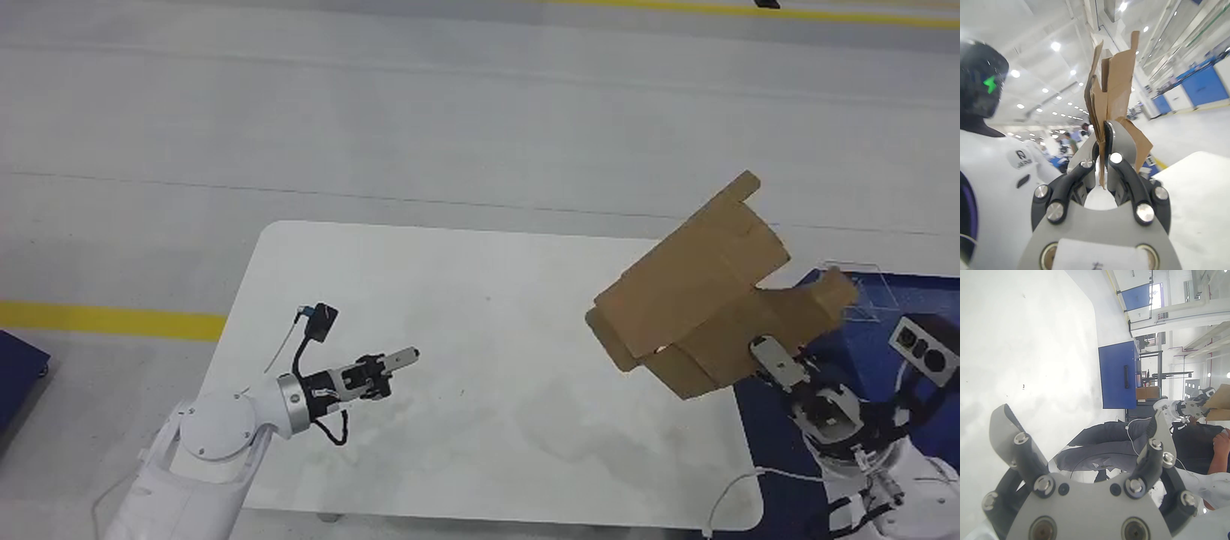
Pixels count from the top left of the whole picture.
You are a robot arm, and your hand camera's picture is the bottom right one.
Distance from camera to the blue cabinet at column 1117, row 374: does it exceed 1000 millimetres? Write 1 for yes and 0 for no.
0
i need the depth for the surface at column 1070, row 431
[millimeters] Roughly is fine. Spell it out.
four hundred thirty-three millimetres
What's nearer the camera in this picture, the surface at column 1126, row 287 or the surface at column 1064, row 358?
the surface at column 1064, row 358
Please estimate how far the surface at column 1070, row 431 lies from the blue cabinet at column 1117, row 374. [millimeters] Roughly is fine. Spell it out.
four hundred seventy-one millimetres
